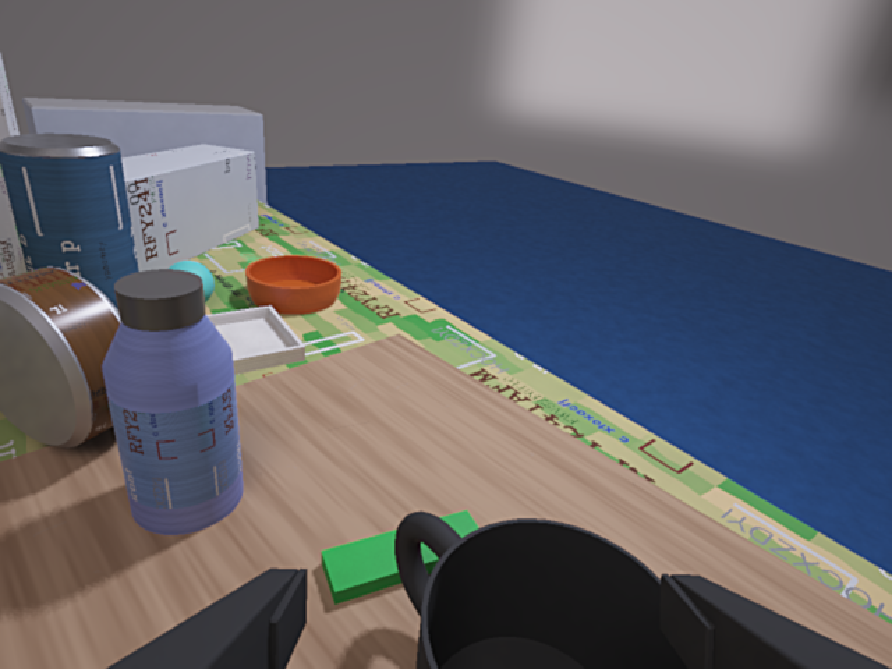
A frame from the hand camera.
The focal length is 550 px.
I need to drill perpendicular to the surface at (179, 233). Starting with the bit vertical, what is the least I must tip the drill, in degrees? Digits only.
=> 90
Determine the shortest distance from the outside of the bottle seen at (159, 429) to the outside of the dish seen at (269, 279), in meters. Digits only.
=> 0.176
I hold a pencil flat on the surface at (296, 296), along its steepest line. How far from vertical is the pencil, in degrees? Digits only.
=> 2
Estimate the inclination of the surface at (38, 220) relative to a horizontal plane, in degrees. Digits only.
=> 90
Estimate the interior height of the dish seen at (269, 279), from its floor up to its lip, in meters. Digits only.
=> 0.021
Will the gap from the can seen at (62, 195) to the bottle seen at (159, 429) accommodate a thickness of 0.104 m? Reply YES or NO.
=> YES
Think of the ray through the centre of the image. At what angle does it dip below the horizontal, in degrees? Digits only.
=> 26
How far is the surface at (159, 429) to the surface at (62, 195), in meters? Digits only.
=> 0.218
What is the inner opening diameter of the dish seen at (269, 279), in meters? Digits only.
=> 0.071
